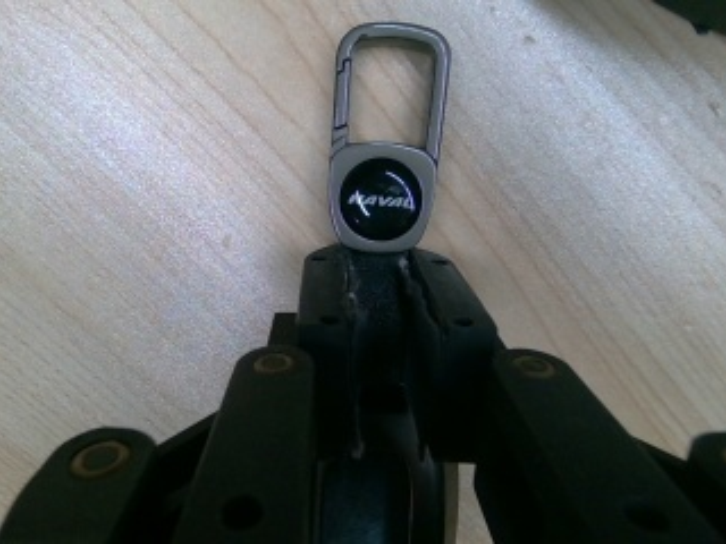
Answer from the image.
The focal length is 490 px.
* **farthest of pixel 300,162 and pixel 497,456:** pixel 300,162
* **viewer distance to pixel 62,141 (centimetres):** 9.8
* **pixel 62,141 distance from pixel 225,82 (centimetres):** 3.6
